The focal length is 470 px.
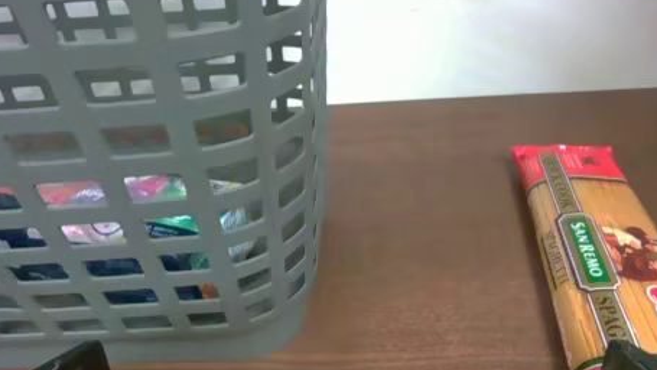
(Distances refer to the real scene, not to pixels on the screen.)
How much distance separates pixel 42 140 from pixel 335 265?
0.701 feet

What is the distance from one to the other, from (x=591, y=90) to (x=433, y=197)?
335 mm

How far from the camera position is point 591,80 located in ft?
1.939

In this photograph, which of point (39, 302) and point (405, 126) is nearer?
point (39, 302)

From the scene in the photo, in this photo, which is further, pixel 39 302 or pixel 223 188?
pixel 39 302

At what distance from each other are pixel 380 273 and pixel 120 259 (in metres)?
0.178

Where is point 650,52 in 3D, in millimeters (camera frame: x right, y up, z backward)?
(409, 168, -567)

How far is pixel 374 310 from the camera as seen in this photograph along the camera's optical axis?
314mm

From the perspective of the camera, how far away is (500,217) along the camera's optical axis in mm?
386

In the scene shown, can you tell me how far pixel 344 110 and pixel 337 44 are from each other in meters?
0.082

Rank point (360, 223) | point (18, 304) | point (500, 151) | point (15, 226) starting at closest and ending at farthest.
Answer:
point (15, 226), point (18, 304), point (360, 223), point (500, 151)

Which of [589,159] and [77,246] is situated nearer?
[77,246]

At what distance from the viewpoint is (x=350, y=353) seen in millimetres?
286

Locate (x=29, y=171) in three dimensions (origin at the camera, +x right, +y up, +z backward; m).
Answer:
(-0.118, 0.005, -0.193)

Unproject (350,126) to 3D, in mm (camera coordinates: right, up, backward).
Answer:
(27, 69, -555)

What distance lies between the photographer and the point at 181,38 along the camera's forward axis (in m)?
0.164

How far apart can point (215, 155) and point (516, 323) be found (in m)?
0.218

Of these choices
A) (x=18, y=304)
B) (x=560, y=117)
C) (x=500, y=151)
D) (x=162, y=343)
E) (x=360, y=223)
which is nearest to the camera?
(x=18, y=304)

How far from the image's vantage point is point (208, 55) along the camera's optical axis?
170mm

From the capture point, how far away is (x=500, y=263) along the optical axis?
13.40 inches

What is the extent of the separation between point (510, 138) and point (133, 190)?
409mm

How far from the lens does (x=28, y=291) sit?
0.245 meters

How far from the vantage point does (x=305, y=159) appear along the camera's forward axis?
9.21 inches
